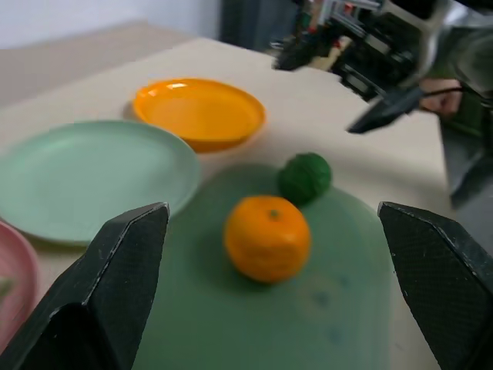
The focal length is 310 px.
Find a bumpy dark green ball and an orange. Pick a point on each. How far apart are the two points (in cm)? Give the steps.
Bumpy dark green ball: pixel (305, 177), depth ≈ 30.8 cm
Orange: pixel (267, 238), depth ≈ 22.0 cm
Gap across the image ≈ 6.4 cm
Depth gap = 30.8 − 22.0 = 8.8 cm
Distance = √(gap across the image² + depth gap²) = √(6.4² + 8.8²) = 10.9 cm
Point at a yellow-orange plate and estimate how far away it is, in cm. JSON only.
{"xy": [212, 115], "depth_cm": 47.3}
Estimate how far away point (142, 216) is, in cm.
8.1
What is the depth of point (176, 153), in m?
0.365
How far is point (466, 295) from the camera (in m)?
0.062
